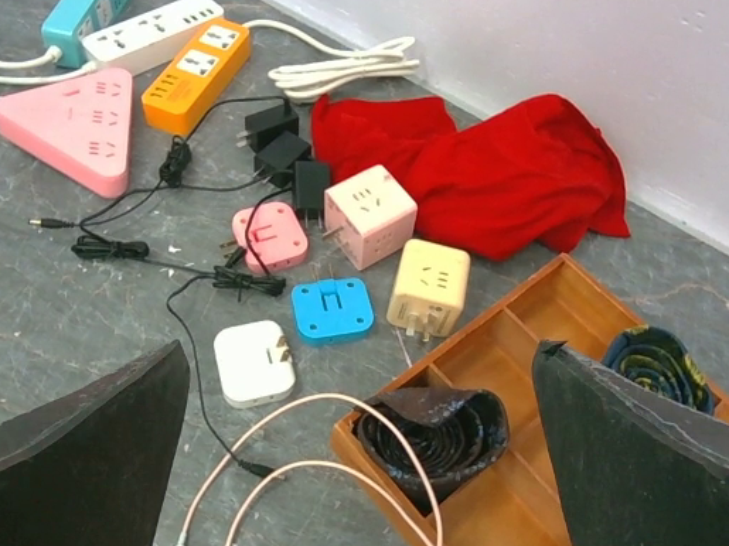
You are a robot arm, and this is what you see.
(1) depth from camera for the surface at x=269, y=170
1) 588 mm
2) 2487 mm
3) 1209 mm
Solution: 1) 588 mm
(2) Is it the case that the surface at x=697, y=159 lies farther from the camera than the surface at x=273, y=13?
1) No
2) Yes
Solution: 1) No
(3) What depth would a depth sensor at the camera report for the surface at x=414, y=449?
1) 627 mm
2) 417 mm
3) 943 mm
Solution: 2) 417 mm
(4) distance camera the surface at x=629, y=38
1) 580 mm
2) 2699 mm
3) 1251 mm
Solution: 1) 580 mm
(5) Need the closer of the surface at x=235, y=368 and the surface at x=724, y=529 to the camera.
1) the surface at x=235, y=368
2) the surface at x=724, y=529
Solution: 2) the surface at x=724, y=529
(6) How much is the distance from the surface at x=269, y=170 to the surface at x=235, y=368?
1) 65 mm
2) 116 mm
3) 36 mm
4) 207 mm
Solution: 4) 207 mm
